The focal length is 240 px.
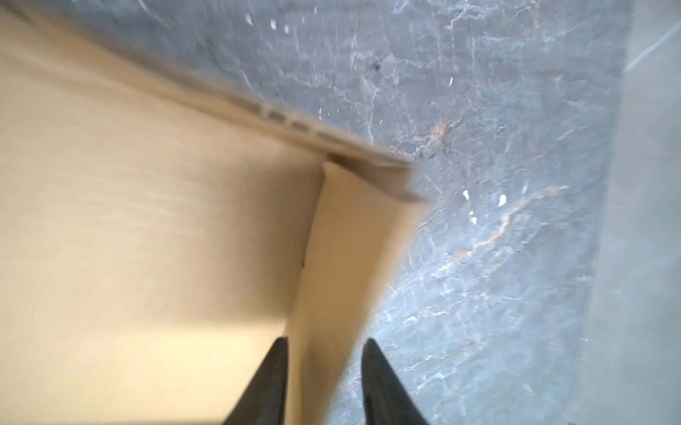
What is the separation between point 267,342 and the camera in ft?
0.48

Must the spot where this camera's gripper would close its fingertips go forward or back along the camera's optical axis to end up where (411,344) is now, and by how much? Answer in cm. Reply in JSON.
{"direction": "forward", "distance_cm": 10.4}

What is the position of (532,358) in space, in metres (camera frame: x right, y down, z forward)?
(0.233, 0.152, 0.268)

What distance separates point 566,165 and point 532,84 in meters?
0.10

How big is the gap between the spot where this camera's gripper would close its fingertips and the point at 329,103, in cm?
13.0

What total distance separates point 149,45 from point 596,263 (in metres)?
0.48

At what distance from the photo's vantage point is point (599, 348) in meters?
0.32

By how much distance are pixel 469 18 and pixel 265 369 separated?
0.831 feet

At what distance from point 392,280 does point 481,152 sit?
0.425 feet

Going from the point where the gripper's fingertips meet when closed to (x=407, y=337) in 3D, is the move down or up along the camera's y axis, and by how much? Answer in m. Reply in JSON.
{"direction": "down", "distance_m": 0.045}

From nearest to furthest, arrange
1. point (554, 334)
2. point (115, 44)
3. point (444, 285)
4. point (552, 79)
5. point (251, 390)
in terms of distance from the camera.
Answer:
1. point (251, 390)
2. point (115, 44)
3. point (444, 285)
4. point (552, 79)
5. point (554, 334)

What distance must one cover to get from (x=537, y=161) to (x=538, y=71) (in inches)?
3.03

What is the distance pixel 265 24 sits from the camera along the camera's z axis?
0.13 metres

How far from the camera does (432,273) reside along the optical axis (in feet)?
0.65

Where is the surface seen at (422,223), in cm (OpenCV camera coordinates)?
(7.7, 0.8, 18.9)

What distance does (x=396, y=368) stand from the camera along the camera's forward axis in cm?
19.6

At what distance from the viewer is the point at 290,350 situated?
12.9 cm

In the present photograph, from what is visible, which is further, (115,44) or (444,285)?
(444,285)

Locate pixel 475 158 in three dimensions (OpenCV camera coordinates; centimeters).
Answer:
(12.7, -4.3, 20.3)

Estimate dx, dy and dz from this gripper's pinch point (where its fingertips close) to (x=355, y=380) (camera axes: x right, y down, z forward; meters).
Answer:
(0.024, 0.069, 0.087)

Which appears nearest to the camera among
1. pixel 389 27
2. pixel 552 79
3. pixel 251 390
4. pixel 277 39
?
pixel 251 390

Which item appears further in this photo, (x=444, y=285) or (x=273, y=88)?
(x=444, y=285)

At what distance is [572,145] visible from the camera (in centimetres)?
25.1

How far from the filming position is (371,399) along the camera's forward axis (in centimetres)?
7.5

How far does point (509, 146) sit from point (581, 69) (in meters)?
0.12

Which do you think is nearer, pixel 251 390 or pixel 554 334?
pixel 251 390

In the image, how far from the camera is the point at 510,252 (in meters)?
0.23
